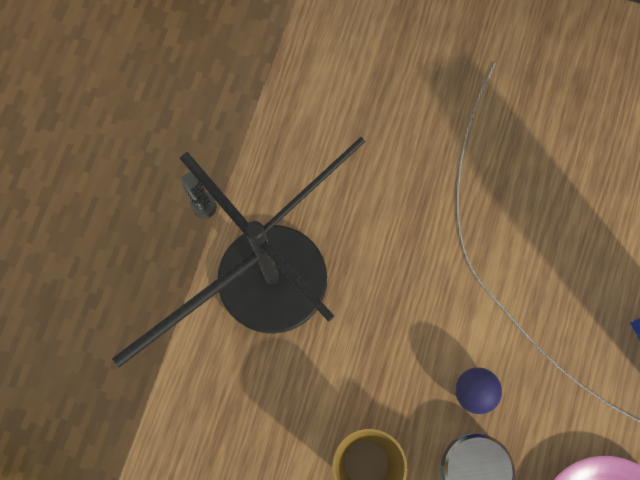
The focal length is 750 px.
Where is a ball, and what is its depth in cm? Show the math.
Location: (478, 390)
Edge pixels: (455, 390), (501, 390)
Apparent span = 501 - 455 = 46 px
Physical span ~ 5.4 cm
Distance = focal length * physical span / apparent span = 750 * 5.4 / 46 = 88.0 cm
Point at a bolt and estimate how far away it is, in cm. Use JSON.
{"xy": [198, 197], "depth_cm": 87.9}
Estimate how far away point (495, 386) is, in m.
0.91
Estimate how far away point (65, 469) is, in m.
1.73
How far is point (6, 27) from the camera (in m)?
1.99
